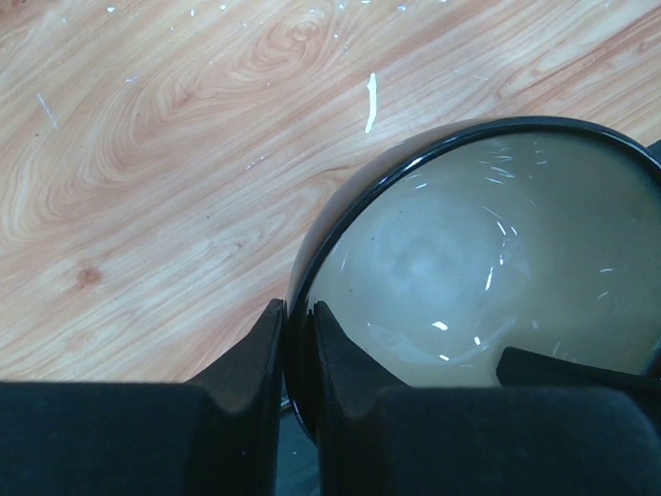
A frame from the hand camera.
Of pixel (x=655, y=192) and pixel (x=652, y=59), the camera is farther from pixel (x=652, y=59).
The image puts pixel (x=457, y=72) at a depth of 266 mm.
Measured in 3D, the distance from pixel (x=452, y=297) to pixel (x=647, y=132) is 190 mm.
